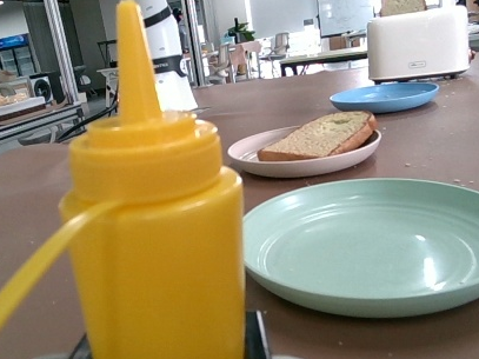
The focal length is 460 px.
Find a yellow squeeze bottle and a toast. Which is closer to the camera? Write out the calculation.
Yellow squeeze bottle: at (158, 263), depth ≈ 9.7 cm
Toast: at (341, 132), depth ≈ 58.3 cm
Comparison: 9.7 < 58.3
Closer: yellow squeeze bottle
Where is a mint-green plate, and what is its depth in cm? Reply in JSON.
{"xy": [372, 247], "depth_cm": 34.1}
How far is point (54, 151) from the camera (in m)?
0.942
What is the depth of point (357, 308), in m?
0.245
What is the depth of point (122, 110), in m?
0.099
